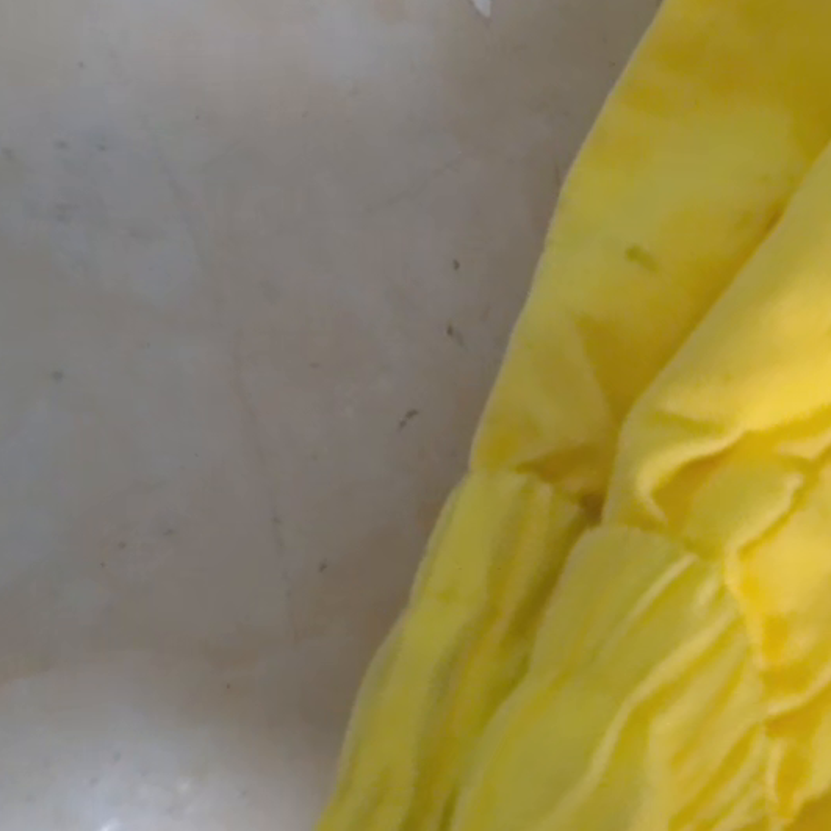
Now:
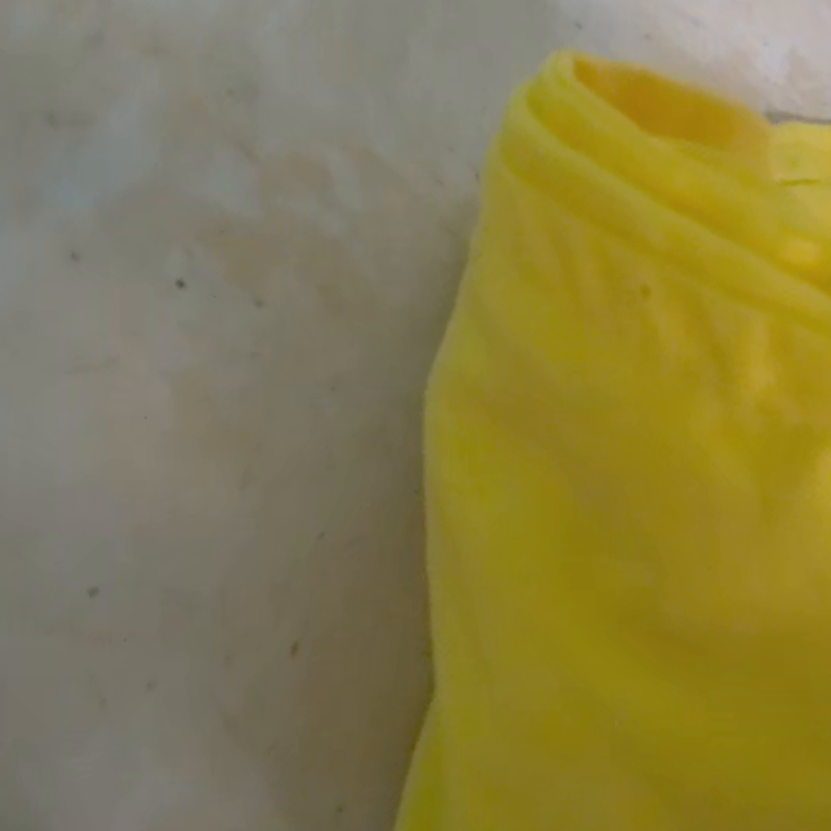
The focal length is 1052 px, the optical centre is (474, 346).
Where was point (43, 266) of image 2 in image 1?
out of view
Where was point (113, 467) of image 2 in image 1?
out of view
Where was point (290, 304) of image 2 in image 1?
out of view
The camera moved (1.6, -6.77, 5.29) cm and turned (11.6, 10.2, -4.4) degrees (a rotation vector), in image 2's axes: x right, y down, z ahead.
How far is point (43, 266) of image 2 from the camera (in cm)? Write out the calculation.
Same point in image 1: out of view, so can't triangulate
Depth ~ 10.2 cm
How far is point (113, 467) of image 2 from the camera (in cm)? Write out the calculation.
Same point in image 1: out of view, so can't triangulate
Depth ~ 10.5 cm
